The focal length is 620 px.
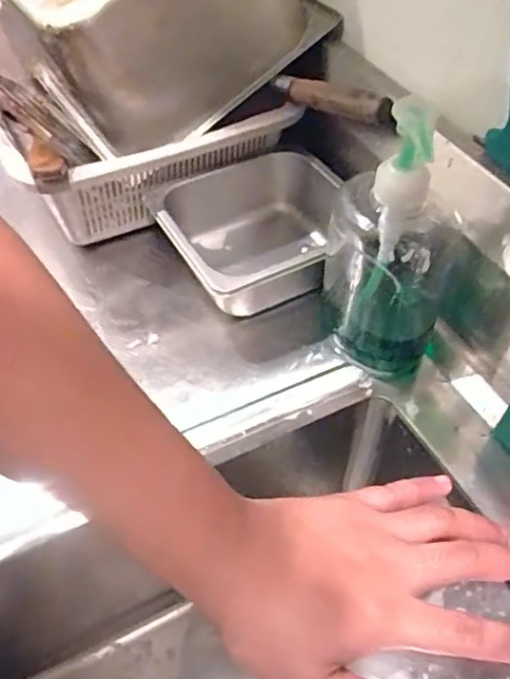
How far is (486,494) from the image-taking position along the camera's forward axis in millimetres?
451

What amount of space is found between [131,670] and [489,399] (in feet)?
1.334

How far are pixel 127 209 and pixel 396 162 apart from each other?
0.278 m

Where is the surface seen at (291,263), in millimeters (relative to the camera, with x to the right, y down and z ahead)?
(30, -62, 511)

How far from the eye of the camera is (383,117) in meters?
0.505

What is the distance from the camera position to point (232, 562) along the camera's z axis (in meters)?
0.314

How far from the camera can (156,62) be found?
0.558 meters

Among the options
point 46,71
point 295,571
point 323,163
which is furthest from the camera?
point 46,71

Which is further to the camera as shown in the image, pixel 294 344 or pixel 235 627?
pixel 294 344

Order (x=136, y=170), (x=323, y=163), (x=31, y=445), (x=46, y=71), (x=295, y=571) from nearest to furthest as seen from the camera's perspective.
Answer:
(x=31, y=445)
(x=295, y=571)
(x=136, y=170)
(x=323, y=163)
(x=46, y=71)

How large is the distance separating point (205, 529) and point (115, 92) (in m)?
0.406

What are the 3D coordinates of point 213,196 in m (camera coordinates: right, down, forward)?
(-0.049, -0.171, 0.740)

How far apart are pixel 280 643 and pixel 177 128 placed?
0.456 m

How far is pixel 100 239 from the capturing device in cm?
60.5

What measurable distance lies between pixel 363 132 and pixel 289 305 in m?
0.162

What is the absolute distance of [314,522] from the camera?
0.342m

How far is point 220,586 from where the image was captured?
1.023 ft

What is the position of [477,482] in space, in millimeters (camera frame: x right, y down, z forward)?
(165, 106, 459)

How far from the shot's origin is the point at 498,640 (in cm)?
32.4

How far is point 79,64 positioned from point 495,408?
448 mm

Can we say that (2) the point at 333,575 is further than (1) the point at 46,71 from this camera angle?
No

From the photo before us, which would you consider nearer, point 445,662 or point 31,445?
point 31,445

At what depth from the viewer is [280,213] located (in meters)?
0.629
